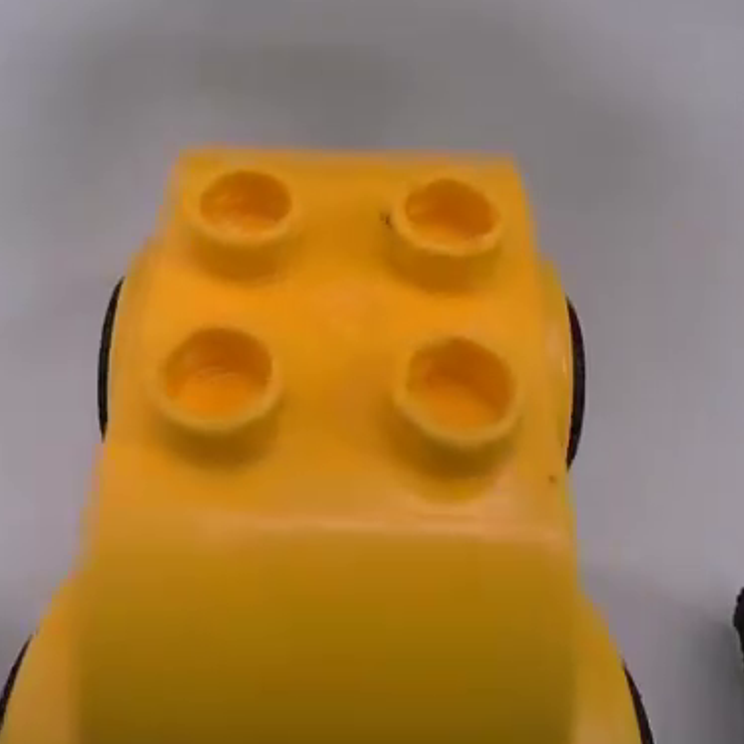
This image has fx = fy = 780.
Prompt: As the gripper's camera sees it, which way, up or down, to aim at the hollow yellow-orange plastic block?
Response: up

